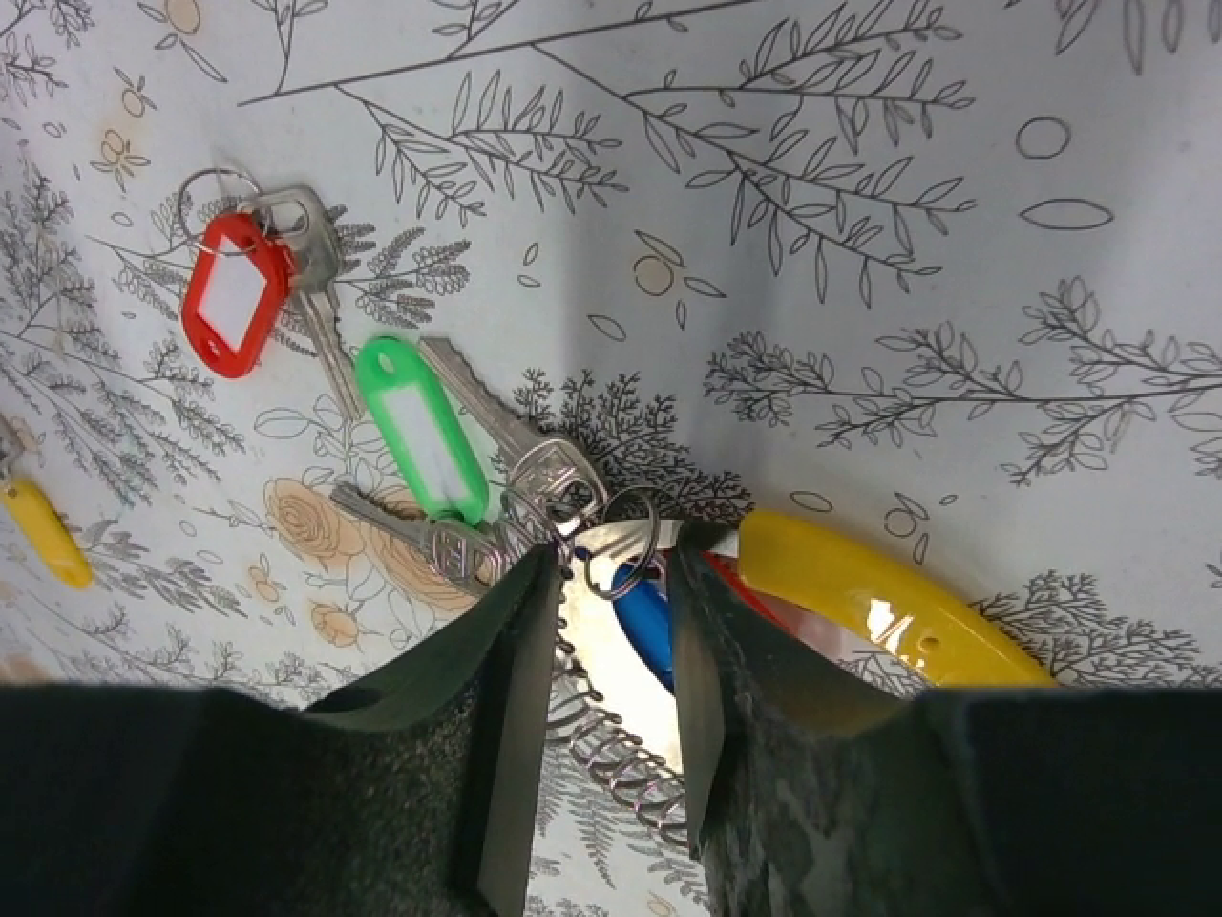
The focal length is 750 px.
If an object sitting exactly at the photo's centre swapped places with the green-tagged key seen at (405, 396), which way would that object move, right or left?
Left.
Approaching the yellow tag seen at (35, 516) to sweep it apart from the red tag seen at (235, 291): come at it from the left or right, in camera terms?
Right.
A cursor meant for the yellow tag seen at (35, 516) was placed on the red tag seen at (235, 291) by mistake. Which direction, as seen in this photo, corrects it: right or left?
Left.
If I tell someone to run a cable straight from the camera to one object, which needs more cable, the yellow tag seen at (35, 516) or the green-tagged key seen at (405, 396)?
The yellow tag.
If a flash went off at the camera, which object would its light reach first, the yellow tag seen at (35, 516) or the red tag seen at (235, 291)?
The red tag.
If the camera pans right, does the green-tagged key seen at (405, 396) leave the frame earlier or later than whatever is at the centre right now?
Earlier.
